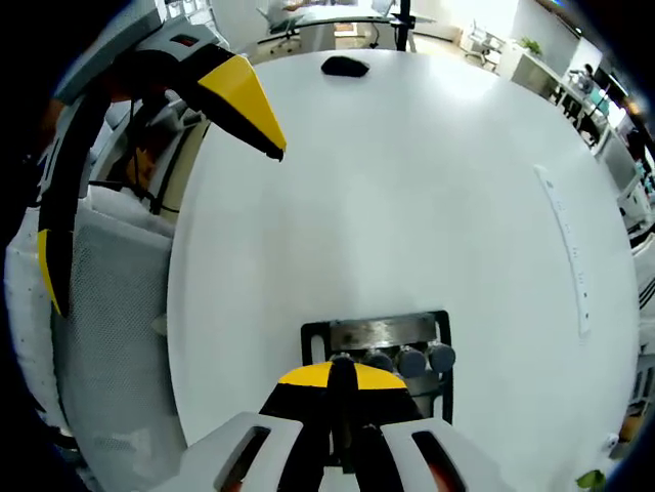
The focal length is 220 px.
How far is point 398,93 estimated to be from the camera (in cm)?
28.5

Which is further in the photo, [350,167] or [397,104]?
[397,104]

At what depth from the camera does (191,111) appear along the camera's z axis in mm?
852

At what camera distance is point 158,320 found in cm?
20.5

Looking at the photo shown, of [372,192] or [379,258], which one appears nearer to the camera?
[379,258]

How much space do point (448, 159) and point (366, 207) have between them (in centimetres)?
14.1

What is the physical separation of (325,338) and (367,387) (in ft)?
0.351

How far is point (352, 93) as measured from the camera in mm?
286

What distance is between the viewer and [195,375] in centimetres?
17.7

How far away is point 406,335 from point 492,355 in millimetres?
125

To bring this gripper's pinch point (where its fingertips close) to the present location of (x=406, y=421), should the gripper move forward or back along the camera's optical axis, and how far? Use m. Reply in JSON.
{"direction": "back", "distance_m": 0.072}

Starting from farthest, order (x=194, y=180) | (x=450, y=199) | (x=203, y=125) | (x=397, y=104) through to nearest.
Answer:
(x=203, y=125) > (x=397, y=104) > (x=194, y=180) > (x=450, y=199)

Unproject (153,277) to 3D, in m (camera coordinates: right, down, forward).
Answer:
(-0.241, 0.021, 0.206)

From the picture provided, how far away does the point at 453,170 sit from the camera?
0.232m

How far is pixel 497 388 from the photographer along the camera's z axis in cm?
15.6

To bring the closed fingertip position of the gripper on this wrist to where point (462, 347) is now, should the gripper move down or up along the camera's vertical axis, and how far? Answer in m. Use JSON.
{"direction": "down", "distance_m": 0.022}

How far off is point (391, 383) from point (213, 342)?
7.44 inches

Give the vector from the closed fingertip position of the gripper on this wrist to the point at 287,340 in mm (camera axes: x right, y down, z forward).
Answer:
(-51, 11, 61)

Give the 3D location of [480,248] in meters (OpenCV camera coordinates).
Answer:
(0.156, -0.014, 0.202)

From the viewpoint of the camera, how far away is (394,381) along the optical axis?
81 millimetres

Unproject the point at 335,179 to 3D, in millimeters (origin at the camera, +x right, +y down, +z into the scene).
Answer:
(-3, -91, 233)

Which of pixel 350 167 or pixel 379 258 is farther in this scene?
pixel 350 167

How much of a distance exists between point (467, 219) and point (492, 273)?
2.62 inches

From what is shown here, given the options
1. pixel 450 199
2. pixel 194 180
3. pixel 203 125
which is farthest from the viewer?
pixel 203 125

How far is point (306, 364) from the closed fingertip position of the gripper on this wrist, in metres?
0.067

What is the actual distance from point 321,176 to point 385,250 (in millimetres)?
111

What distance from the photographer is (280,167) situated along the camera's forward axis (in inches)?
9.57
